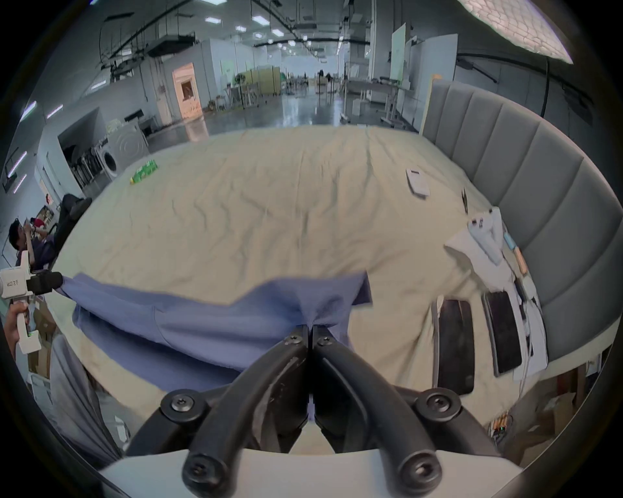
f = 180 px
Work out how far the point at <209, 208> is from the camera's viewpoint. Answer: Around 15 inches
depth of the point at <194, 383> Answer: Around 7 inches
Need depth of the point at <435, 343> from the camera. Answer: Around 8 inches
Let me know the depth of the point at <282, 246>. Answer: Around 12 inches
